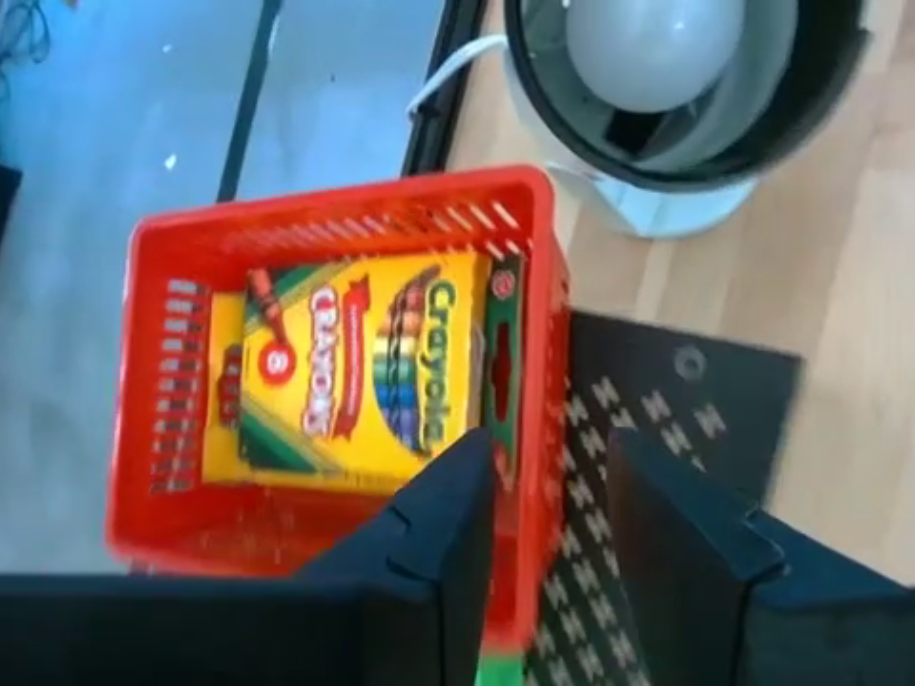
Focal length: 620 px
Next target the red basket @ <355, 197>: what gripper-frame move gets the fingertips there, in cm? 4.9 centimeters to the left, then 3.6 centimeters up, then 8.2 centimeters forward
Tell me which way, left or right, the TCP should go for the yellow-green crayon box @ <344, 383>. left
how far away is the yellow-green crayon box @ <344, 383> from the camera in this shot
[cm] ~20.5 centimeters
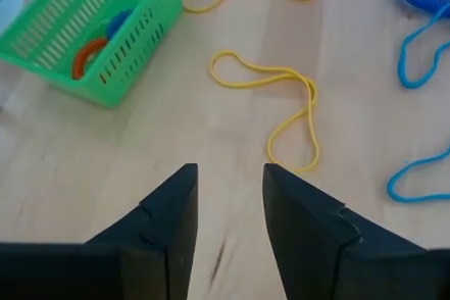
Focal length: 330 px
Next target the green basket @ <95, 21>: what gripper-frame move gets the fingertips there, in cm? 11.8 centimeters to the left, then 3.6 centimeters up, then 25.8 centimeters forward
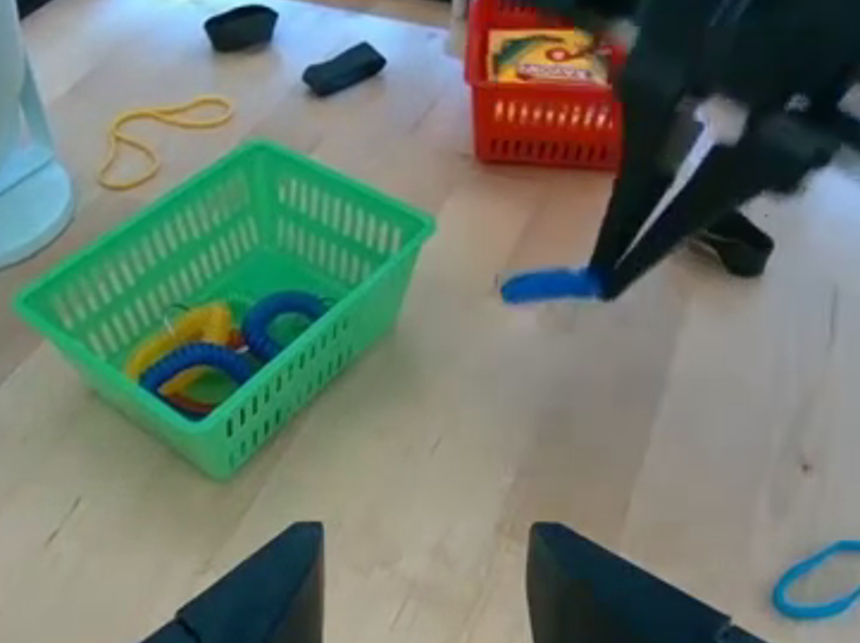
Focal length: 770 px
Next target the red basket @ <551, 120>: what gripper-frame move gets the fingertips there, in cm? 10.1 centimeters to the right, then 6.9 centimeters up, then 36.9 centimeters forward
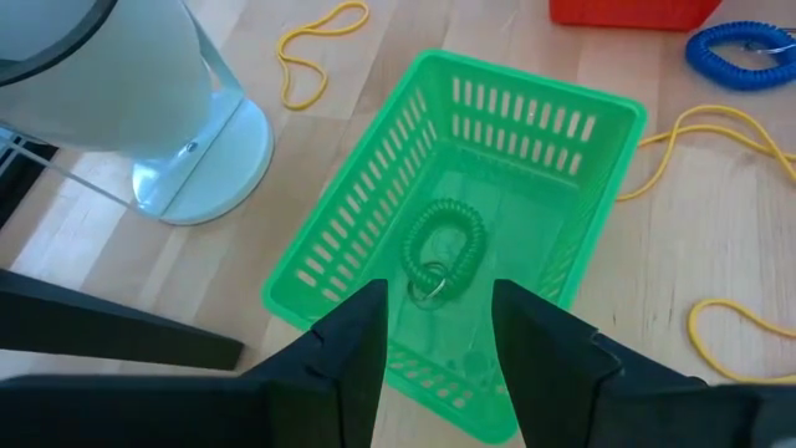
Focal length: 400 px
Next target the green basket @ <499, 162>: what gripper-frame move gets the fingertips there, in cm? 4.7 centimeters to the right, then 1.1 centimeters up, then 14.0 centimeters forward
